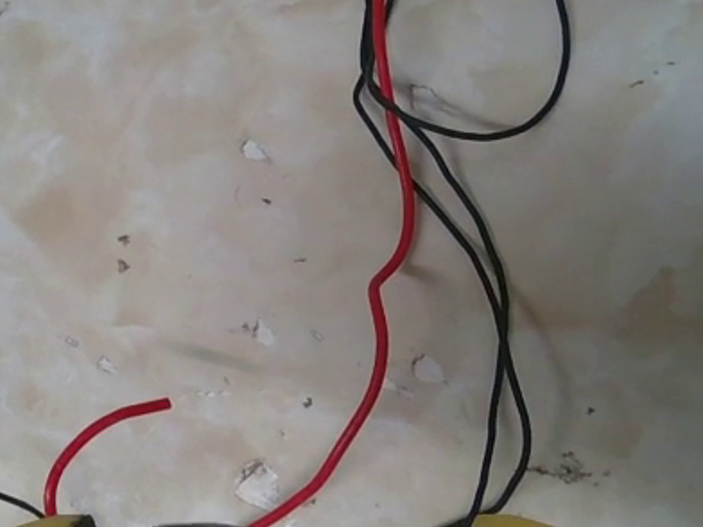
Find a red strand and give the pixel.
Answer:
(407, 207)

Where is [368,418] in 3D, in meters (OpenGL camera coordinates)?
(0.004, -0.041, -0.185)

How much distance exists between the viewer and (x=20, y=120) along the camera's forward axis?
0.240 m

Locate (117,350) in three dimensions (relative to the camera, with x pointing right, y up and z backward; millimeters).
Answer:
(-73, -27, -213)

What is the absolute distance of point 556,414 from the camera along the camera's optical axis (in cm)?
17.1

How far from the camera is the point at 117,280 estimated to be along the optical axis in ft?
0.711

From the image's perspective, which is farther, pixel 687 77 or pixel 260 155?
pixel 260 155

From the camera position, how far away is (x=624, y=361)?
169 mm

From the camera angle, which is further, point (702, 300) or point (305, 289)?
point (305, 289)

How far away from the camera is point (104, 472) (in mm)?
207

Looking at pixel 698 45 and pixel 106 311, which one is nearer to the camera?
pixel 698 45

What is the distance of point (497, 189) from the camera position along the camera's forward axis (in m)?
0.184

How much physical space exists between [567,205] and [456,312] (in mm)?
37

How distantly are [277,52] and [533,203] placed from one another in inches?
3.46

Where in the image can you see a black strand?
(503,330)

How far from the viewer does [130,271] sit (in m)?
0.216

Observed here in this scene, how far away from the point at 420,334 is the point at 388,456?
32 millimetres

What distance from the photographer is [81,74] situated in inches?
9.25
